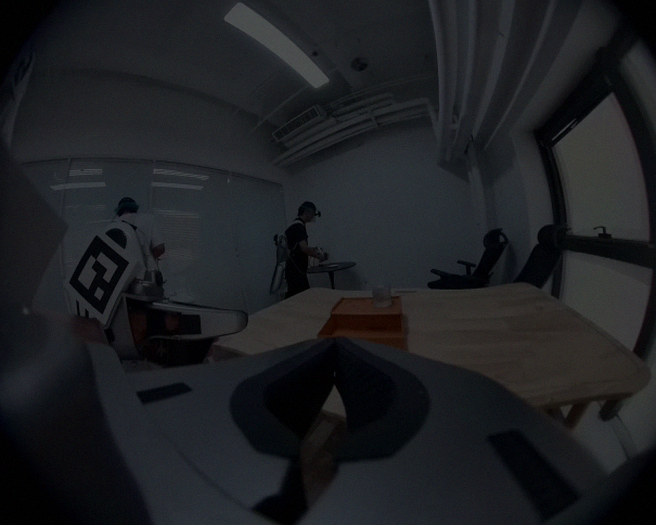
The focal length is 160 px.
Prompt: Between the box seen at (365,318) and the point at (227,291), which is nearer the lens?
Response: the box seen at (365,318)

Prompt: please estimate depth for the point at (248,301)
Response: 2.38 meters

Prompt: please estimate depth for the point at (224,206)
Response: 2.11 meters

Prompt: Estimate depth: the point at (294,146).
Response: 2.39 meters

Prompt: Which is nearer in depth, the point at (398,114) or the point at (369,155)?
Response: the point at (398,114)

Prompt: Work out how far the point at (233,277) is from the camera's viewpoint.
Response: 2.21 meters

